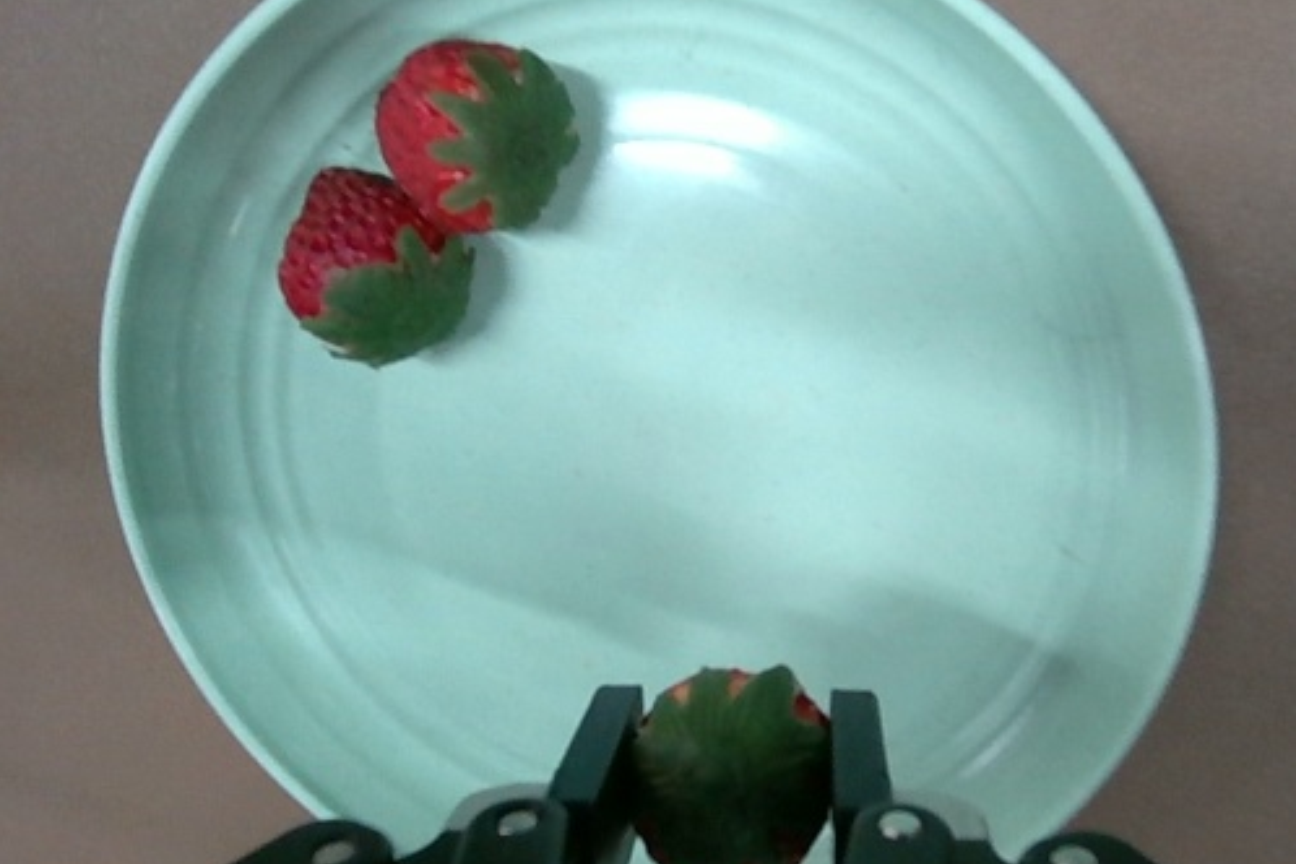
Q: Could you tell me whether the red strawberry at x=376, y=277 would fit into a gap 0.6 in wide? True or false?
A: false
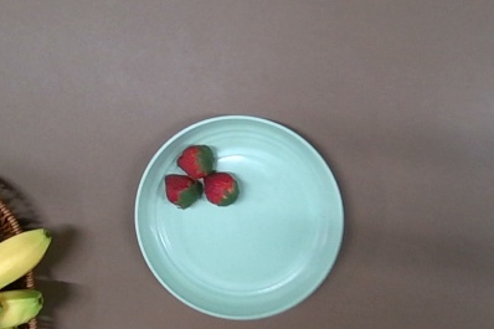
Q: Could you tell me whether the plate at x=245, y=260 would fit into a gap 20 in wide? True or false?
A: true
